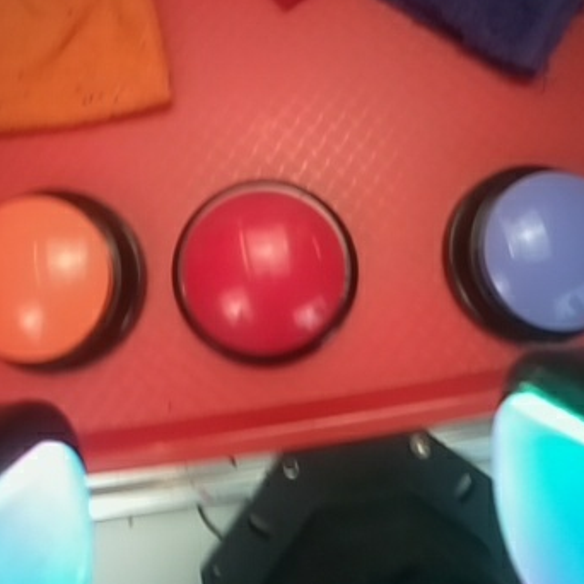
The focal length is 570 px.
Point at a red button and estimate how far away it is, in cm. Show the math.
Position in the image: (265, 256)
Endpoints: (176, 271), (354, 271)
Span in the image = 354 − 176 = 178 px
Real span ≈ 8.1 cm
Distance from the camera = focal length × real span / span in the image = 570 × 8.1 / 178 = 25.9 cm
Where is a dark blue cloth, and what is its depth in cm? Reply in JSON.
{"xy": [513, 9], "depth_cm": 28.5}
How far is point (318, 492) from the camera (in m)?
0.252
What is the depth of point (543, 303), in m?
0.243
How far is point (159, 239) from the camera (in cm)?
27.7
